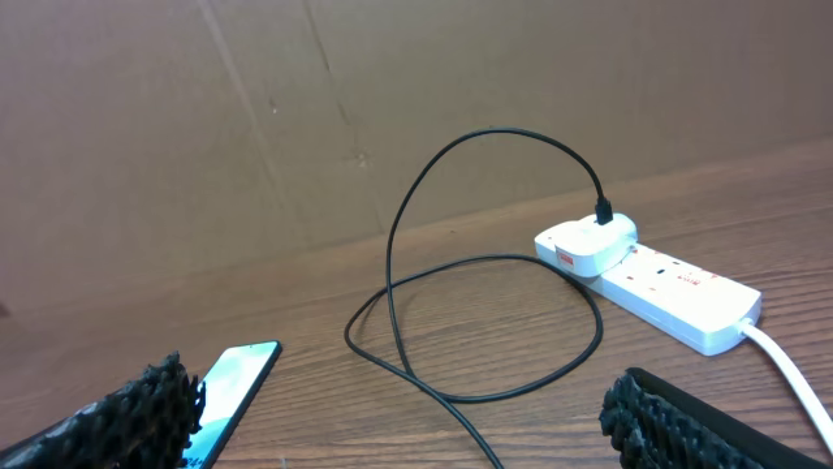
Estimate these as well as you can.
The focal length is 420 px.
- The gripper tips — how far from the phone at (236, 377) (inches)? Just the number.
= 15.5
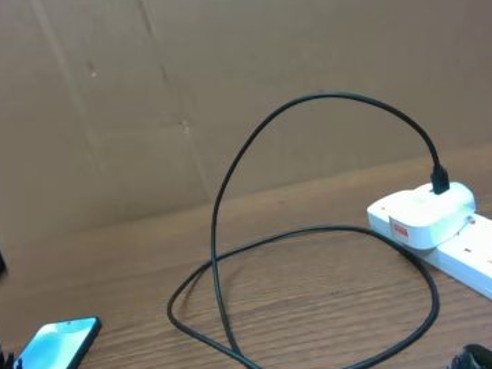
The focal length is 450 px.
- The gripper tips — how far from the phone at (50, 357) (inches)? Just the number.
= 15.6
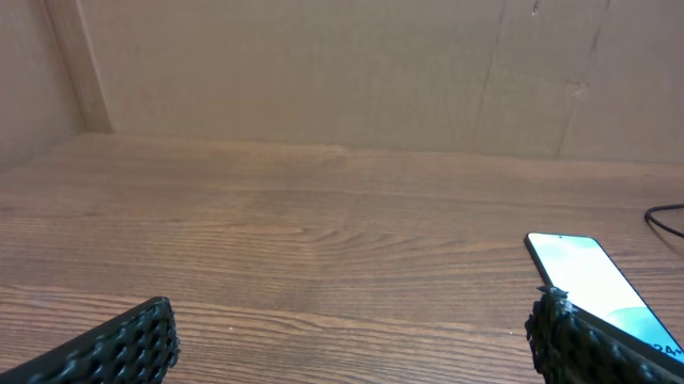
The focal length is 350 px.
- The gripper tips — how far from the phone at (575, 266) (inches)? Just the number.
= 13.5
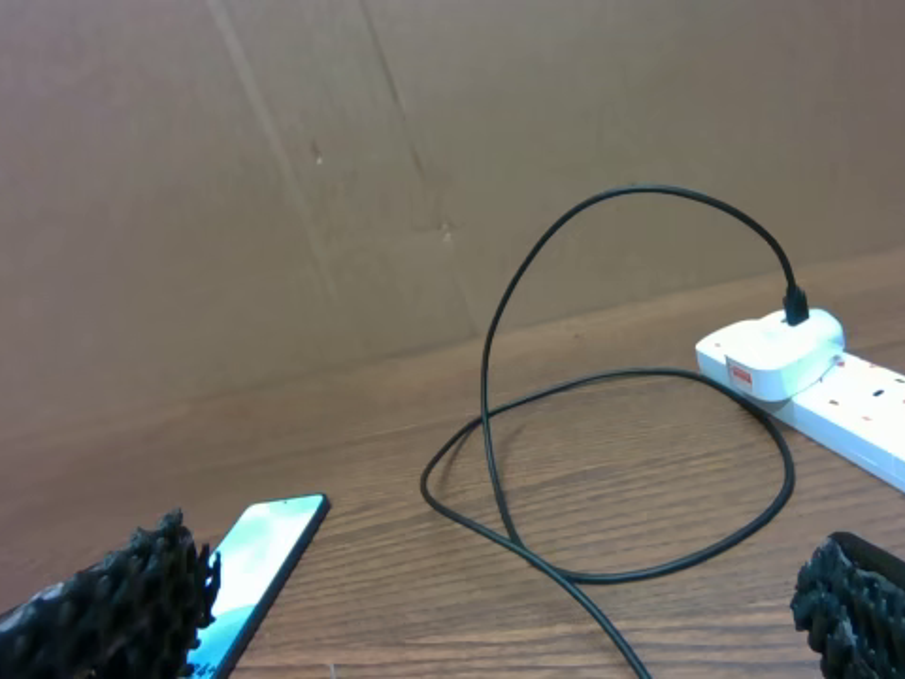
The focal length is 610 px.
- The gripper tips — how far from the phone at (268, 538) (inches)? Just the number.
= 15.7
